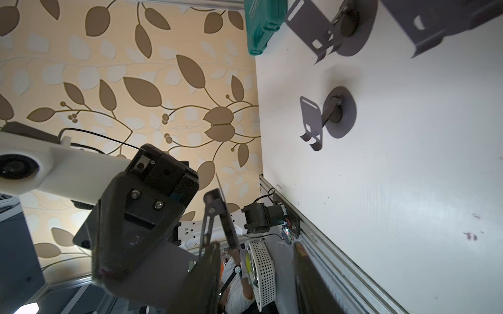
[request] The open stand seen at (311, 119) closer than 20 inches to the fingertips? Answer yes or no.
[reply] yes
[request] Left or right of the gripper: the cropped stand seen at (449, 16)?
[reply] right
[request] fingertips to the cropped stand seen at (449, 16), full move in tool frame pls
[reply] 6.2 inches right; 4.6 inches up; 4.5 inches forward
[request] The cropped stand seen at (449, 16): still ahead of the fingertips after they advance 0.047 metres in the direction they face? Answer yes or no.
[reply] yes
